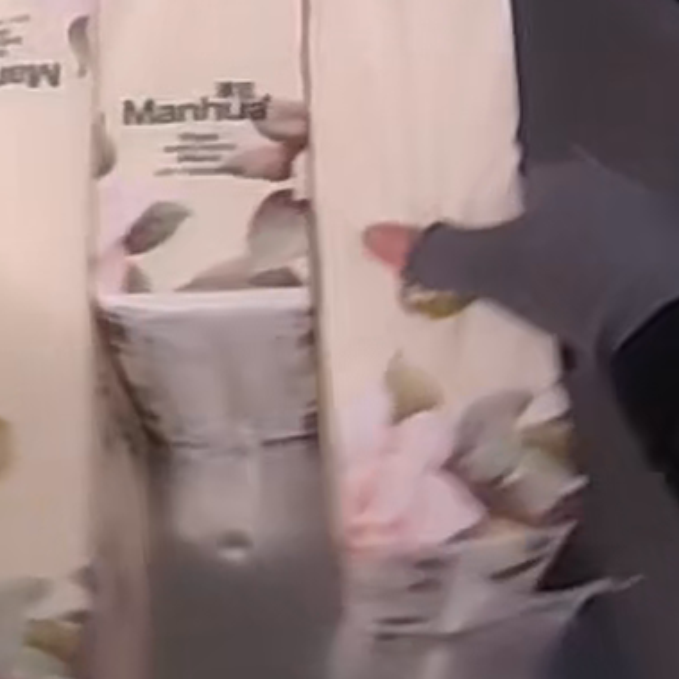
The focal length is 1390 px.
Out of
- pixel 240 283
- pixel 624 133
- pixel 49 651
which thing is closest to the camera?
pixel 49 651

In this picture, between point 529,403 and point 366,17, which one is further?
point 366,17

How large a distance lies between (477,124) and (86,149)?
15.6 cm

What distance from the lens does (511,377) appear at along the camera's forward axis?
0.517 meters

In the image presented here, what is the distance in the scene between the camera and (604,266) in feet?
1.585

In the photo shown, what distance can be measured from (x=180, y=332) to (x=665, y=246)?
18.5 centimetres

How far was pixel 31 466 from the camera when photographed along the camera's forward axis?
0.501 m

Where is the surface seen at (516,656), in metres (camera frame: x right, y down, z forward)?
(0.092, 0.164, 0.725)

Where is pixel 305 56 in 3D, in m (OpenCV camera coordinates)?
(-0.014, -0.116, 0.572)

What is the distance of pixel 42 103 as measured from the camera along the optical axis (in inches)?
21.97

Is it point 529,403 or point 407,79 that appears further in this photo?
point 407,79

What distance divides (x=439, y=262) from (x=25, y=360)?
15.8cm

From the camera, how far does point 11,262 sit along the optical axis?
0.531m

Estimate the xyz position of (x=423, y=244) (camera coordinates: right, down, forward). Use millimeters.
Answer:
(32, -36, 529)

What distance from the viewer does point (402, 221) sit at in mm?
542

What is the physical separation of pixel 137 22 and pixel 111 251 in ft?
0.345

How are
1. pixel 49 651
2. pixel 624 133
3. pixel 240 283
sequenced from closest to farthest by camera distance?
pixel 49 651, pixel 240 283, pixel 624 133

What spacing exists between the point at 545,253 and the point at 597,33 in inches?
10.87

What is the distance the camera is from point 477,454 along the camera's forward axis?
1.686 ft

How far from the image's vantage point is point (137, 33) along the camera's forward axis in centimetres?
57.0

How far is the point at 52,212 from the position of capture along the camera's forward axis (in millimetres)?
539

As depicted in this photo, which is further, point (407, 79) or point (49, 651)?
point (407, 79)
